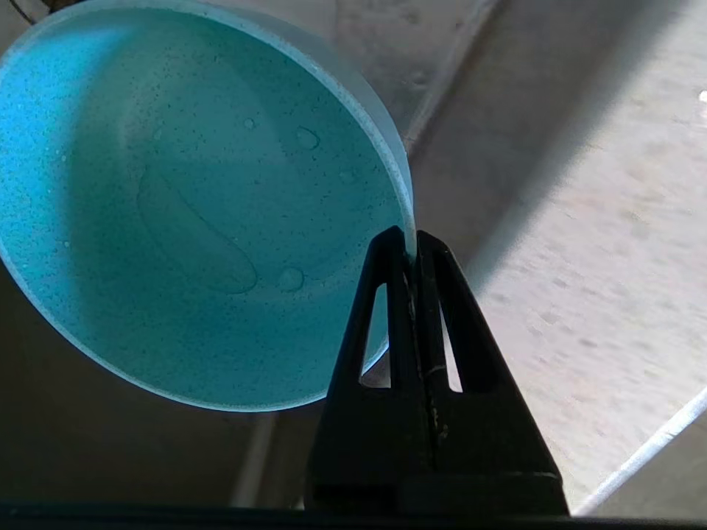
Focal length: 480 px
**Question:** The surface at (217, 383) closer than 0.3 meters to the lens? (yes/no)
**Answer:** yes

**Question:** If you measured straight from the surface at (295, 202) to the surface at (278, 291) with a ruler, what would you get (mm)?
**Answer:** 38

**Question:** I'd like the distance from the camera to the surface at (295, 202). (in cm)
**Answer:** 17.9

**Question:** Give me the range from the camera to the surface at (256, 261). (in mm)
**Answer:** 191

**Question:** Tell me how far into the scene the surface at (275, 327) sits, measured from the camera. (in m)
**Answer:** 0.187

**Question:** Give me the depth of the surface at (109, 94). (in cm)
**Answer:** 15.4

